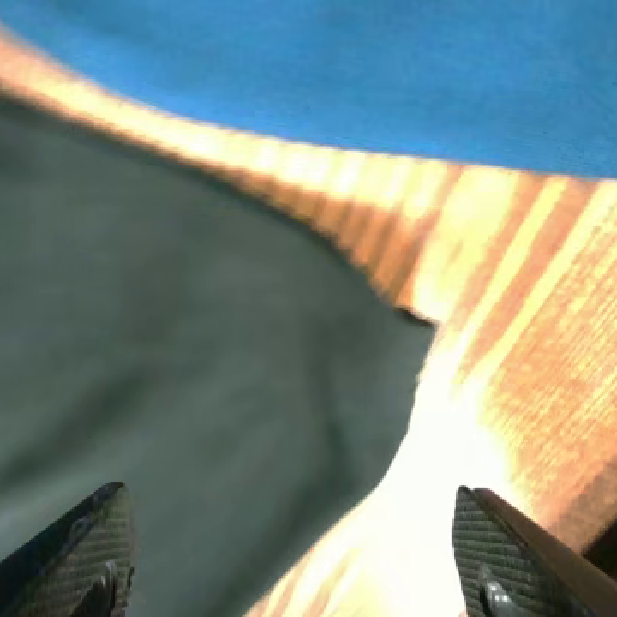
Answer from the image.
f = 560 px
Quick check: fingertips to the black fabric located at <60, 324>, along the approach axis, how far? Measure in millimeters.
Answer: 95
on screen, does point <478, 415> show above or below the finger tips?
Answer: above
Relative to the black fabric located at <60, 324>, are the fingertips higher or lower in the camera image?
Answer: lower
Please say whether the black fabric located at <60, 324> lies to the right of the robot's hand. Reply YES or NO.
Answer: NO
